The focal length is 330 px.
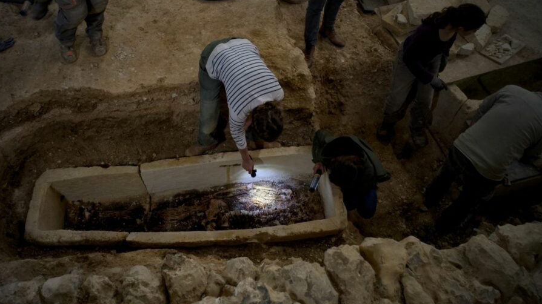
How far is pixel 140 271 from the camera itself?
7.02 ft

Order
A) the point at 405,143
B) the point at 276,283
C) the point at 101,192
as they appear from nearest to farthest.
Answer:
the point at 276,283
the point at 101,192
the point at 405,143

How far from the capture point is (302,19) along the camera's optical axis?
15.0 feet

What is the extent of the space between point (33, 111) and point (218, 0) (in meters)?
2.53

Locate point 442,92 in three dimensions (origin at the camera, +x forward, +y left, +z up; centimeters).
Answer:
(375, -190, 65)

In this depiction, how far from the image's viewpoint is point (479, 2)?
14.2 ft

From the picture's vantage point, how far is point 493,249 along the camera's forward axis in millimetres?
2316

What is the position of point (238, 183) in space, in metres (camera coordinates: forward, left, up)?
(3.67, 0.37, -0.35)

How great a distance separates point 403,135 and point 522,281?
2193 millimetres

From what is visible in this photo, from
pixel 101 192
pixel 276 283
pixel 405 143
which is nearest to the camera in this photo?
pixel 276 283

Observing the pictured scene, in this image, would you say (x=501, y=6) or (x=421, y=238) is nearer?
(x=421, y=238)

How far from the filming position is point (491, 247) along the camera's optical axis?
233cm

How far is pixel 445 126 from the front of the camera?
3.86m

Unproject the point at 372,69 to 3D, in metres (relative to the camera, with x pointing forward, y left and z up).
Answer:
(4.32, -1.30, 1.06)

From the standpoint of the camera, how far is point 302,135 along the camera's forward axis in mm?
3673

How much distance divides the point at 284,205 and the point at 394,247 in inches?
57.1

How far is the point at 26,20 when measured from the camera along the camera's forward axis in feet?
12.6

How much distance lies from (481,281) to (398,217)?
131 centimetres

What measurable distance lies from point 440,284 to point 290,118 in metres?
2.12

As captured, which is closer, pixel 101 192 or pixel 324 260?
pixel 324 260

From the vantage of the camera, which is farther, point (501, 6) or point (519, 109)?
point (501, 6)

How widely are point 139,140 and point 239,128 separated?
152 cm

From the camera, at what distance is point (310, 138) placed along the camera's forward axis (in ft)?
12.0
